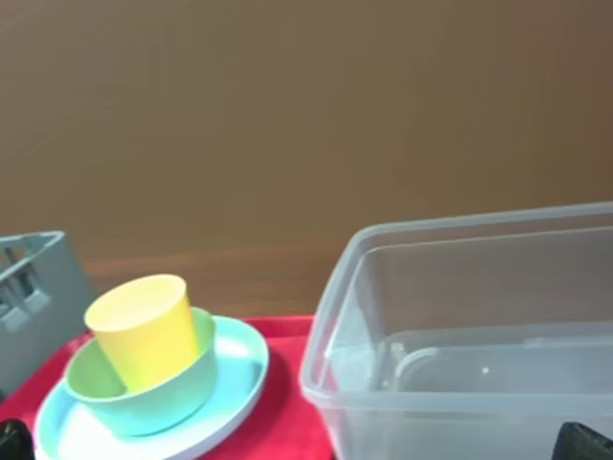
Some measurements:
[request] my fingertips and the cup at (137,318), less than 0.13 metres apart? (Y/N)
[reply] N
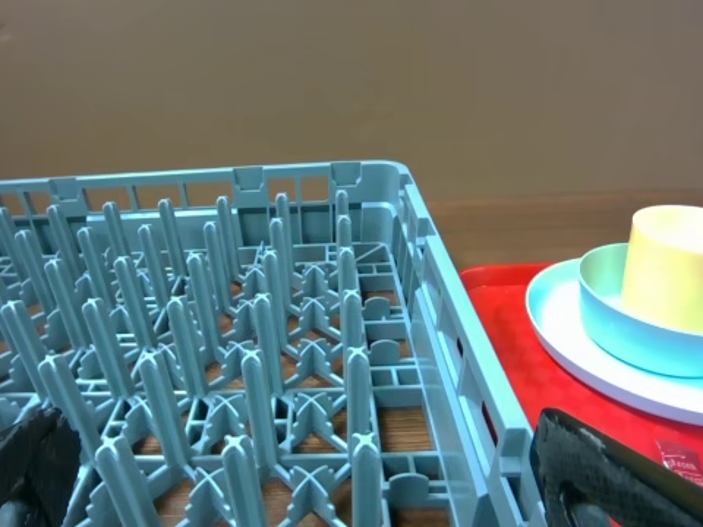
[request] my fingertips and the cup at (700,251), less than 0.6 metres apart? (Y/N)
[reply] Y
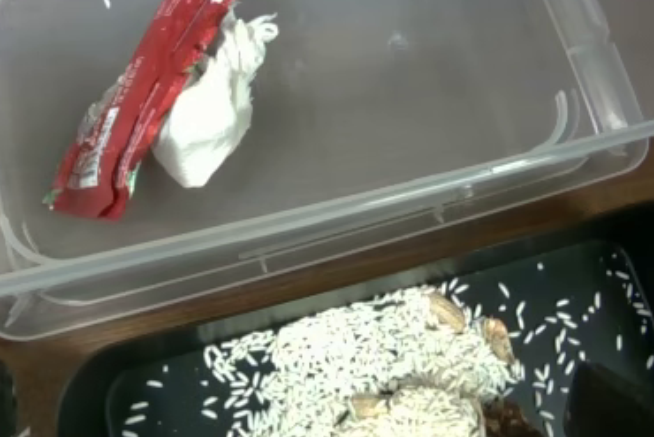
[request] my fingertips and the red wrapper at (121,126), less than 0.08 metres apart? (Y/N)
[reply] N
